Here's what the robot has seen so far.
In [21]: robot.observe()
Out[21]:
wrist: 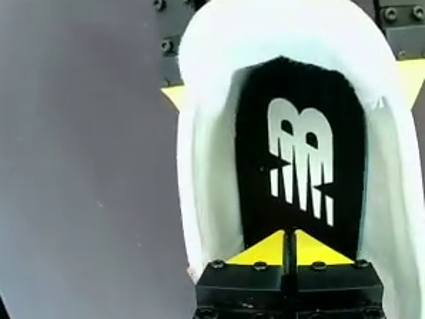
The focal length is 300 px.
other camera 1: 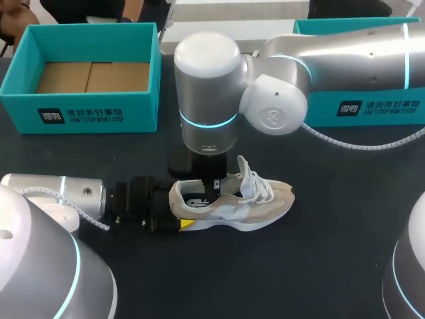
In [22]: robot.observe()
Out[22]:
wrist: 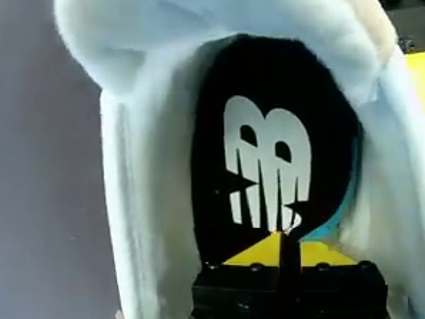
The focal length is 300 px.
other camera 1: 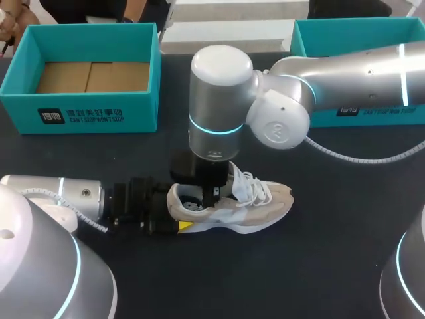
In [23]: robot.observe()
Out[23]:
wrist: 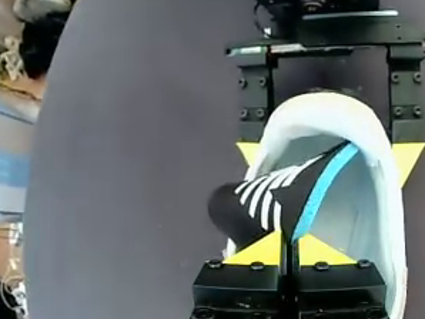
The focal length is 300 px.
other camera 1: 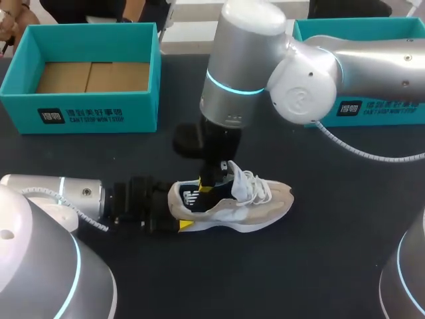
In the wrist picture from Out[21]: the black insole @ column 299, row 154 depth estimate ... 4.8 inches
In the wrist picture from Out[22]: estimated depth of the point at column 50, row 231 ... 8.0 inches
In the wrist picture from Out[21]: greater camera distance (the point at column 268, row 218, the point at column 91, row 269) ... the point at column 91, row 269
